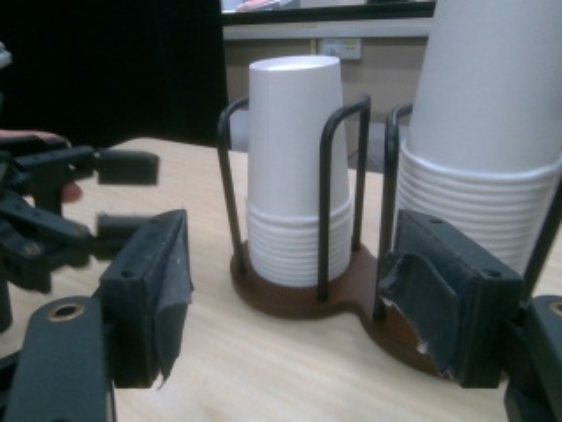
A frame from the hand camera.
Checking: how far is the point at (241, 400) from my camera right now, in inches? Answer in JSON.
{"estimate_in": 8.0}

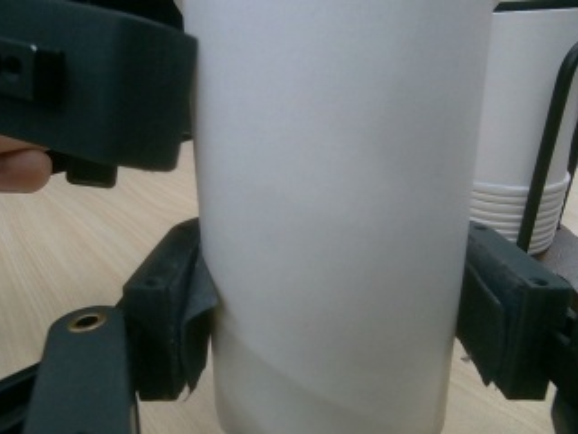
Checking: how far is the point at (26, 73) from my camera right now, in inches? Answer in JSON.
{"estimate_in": 2.3}

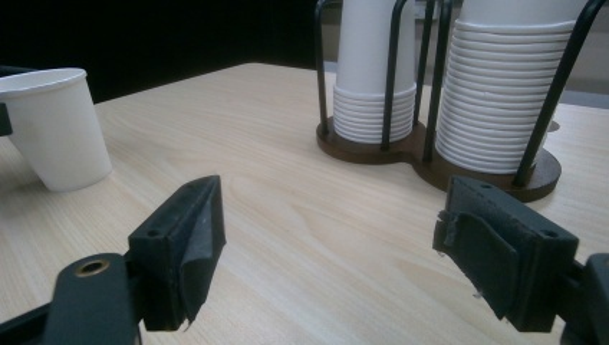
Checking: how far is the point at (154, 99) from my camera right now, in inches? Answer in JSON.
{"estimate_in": 19.1}

